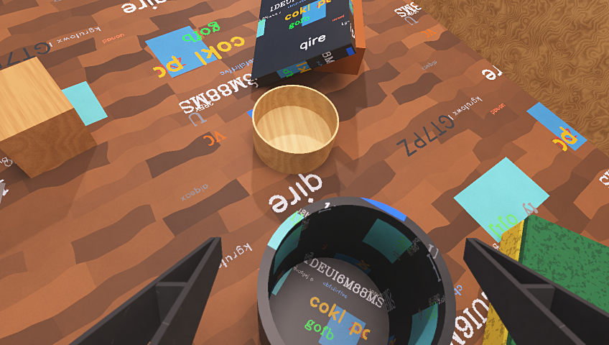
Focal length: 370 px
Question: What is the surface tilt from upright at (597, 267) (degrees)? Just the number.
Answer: 90

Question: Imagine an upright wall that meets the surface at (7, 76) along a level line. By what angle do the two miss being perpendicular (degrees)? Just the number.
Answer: 0

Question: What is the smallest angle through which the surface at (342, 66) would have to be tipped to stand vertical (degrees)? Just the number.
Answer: 0

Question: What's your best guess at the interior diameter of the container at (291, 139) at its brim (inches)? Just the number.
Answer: 2

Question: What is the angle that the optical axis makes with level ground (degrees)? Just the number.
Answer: 58

